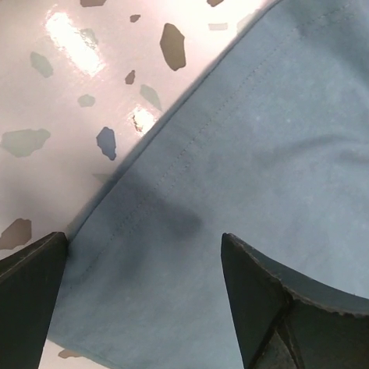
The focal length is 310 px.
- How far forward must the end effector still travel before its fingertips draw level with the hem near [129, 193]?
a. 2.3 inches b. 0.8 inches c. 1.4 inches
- b
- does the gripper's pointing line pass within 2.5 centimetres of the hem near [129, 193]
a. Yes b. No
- a
